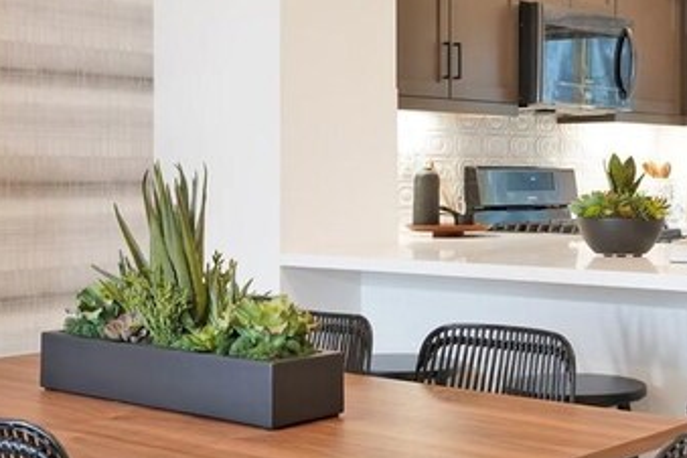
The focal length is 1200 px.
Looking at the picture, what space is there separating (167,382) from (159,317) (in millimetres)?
118

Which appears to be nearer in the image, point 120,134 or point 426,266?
point 426,266

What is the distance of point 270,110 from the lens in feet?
11.8

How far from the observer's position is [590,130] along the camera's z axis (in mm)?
5859

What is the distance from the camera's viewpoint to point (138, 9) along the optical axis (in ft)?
12.9

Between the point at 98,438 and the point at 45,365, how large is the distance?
1.62ft

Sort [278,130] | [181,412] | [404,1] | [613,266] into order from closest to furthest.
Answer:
[181,412]
[613,266]
[278,130]
[404,1]

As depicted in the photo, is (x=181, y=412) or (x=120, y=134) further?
(x=120, y=134)

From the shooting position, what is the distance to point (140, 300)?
2.18 meters

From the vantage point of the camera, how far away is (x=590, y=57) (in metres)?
5.03

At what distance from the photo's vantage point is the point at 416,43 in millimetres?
4380

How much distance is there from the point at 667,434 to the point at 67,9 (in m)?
2.53

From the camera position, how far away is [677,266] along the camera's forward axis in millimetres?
2921

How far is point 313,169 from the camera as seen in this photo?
3.66 metres

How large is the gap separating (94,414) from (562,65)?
10.6 feet

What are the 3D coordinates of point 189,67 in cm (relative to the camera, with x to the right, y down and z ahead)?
(-49, -51, 386)

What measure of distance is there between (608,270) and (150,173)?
1728 mm

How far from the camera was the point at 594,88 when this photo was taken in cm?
504

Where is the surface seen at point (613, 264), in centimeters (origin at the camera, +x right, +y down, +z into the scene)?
(68, 9, 300)

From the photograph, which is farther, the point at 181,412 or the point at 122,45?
the point at 122,45

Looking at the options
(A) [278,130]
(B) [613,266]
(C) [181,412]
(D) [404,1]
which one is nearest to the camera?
(C) [181,412]

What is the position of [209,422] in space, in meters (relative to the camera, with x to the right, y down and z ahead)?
(-0.22, 0.31, 2.00)

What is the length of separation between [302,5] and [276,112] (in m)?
0.34
